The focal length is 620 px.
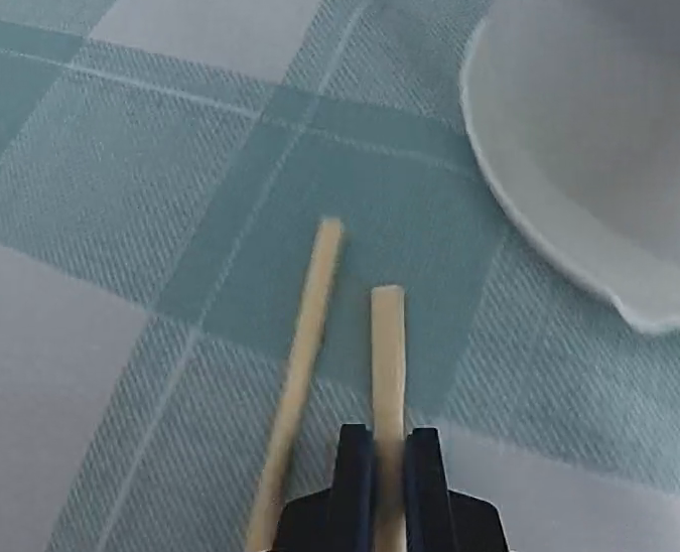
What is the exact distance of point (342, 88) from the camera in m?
0.164

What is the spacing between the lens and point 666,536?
0.368 ft

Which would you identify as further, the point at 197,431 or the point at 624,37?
the point at 197,431

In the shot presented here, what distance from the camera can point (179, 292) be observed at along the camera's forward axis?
14.3cm

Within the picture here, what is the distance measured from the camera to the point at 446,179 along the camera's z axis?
0.150 m

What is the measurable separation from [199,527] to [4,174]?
0.113 m

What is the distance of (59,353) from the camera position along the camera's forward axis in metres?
0.138

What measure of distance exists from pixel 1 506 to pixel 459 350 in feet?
0.373

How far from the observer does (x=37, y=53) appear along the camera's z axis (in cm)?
17.8

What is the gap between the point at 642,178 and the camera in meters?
0.098

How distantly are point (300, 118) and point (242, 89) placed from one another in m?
0.020

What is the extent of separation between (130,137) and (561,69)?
115 millimetres

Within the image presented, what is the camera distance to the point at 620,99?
8.9 centimetres

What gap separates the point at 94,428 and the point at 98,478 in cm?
1.2

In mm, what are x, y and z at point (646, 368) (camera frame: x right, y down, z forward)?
(69, 21, 128)

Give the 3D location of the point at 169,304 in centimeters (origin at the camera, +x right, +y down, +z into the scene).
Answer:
(-4.0, 0.7, 14.2)

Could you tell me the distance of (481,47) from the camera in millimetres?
149

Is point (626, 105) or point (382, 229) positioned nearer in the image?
point (626, 105)

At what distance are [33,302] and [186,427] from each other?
53 millimetres

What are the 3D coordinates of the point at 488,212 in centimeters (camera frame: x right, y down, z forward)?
(3.5, -1.5, 14.6)

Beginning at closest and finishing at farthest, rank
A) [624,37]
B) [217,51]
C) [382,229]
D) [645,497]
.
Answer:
[624,37]
[645,497]
[382,229]
[217,51]

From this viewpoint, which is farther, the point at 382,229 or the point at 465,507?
the point at 382,229

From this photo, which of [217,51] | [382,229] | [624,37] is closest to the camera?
[624,37]
